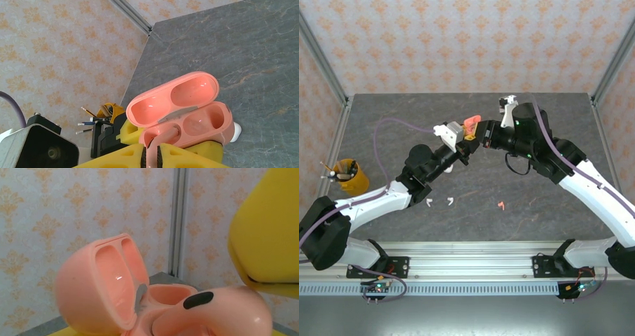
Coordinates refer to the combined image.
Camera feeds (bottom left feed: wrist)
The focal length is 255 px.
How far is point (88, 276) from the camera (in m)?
0.05
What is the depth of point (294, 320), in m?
0.65
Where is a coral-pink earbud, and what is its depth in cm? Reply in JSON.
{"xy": [235, 317], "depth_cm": 5.6}
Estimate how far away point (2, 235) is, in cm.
47.3
